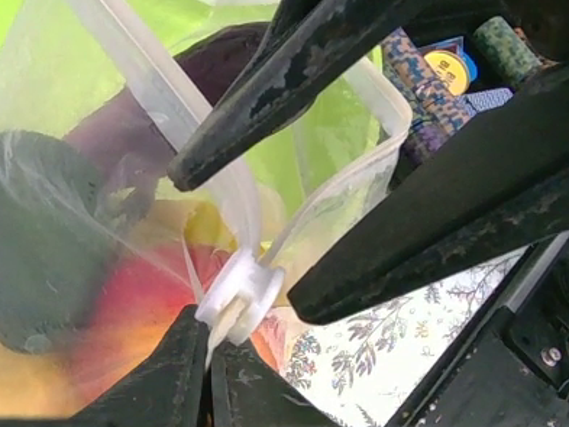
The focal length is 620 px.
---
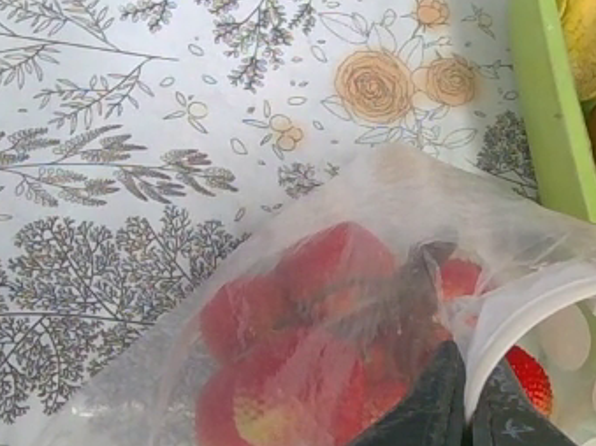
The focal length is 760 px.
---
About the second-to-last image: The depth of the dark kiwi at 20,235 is 0.17 meters.
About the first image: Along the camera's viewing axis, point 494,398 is 0.46 meters out.
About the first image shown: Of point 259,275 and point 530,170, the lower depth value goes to point 530,170.
